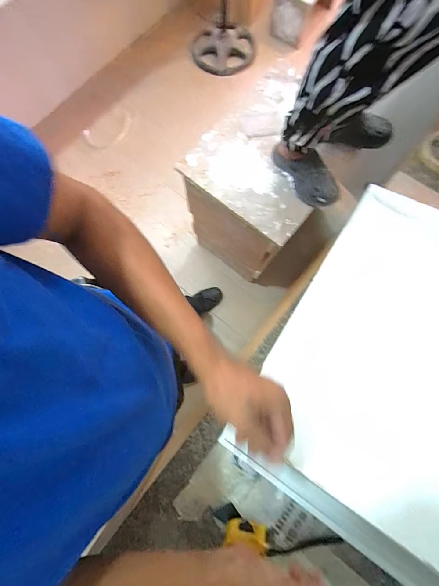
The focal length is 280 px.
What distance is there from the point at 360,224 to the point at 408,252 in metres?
0.094

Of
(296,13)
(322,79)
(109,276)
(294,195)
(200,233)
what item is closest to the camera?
(109,276)

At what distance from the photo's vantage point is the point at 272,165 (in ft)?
3.039

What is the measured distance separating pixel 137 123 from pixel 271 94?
0.989 metres

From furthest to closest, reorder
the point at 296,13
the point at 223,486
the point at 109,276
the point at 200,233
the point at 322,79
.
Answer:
the point at 296,13 → the point at 200,233 → the point at 322,79 → the point at 223,486 → the point at 109,276

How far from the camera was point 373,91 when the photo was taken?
0.559m

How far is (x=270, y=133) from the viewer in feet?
3.094

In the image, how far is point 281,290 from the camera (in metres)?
1.355

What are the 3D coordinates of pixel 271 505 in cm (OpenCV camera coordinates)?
(8.2, 33.2, 43.5)

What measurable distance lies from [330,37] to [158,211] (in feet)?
3.902

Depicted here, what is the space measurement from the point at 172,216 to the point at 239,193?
0.748m

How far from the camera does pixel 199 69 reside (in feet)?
5.579

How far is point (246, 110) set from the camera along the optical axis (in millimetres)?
973

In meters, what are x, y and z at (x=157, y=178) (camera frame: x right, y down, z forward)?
(-0.351, -0.653, 1.583)

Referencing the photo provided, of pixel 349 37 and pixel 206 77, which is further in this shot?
pixel 206 77

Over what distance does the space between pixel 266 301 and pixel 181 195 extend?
2.552 ft

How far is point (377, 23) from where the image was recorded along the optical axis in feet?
1.512

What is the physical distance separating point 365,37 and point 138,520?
0.902 m

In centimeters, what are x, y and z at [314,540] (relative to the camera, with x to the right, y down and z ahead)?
(14.6, 38.1, 42.8)

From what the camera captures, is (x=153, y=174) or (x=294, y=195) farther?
(x=153, y=174)

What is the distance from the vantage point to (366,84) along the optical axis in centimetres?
54.9

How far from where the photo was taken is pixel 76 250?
13.17 inches

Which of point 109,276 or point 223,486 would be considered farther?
point 223,486
